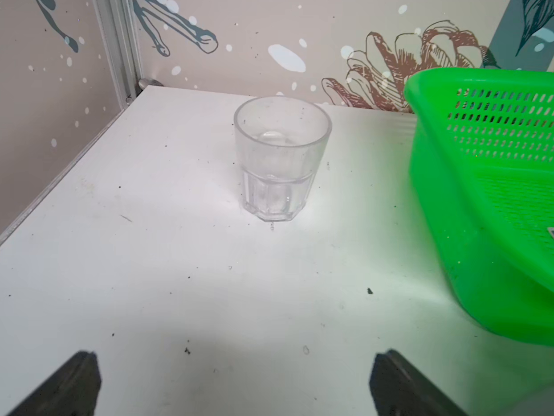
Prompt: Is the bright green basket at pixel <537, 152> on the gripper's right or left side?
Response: Right

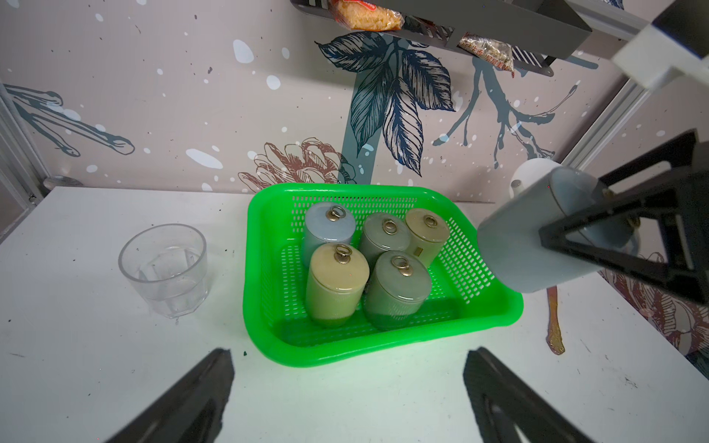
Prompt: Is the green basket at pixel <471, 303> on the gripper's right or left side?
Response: Right

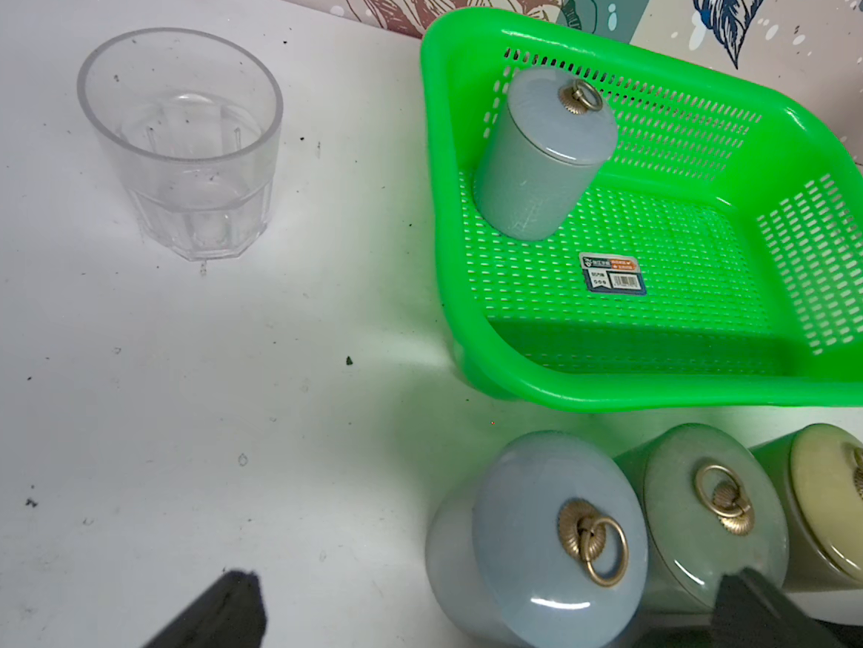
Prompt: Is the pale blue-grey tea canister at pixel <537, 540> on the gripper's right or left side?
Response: Right

